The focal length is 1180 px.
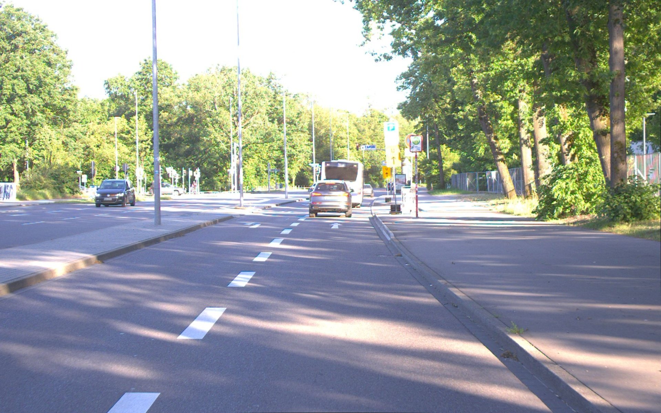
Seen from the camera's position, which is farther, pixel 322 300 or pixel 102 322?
pixel 322 300

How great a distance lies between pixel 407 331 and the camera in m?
12.1

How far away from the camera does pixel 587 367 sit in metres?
9.14

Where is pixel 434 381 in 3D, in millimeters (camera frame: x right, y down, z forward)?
(824, 1373, 9122)

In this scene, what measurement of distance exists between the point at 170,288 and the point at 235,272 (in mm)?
3011

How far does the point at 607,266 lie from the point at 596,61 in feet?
49.1

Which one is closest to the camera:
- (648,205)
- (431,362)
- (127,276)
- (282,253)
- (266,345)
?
(431,362)

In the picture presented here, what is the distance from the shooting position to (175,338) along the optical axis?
37.8 ft

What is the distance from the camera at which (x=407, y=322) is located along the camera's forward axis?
12960mm

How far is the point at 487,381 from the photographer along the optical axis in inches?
360

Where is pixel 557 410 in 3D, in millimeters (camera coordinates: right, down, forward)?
(1555, 1405, 8017)

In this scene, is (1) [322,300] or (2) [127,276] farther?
(2) [127,276]

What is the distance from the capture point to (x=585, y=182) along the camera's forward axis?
35.9 meters

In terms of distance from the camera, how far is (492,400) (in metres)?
8.28

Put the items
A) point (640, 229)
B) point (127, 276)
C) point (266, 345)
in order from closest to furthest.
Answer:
point (266, 345) → point (127, 276) → point (640, 229)

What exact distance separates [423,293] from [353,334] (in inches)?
174

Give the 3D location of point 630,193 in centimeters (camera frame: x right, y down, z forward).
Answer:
(746, -22, 2912)

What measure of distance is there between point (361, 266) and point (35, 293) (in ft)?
23.0

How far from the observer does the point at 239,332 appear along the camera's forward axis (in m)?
11.9

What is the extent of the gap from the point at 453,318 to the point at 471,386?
4188mm

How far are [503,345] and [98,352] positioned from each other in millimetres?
3801

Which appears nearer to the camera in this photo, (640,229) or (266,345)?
(266,345)

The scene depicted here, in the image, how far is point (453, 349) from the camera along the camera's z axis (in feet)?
35.7
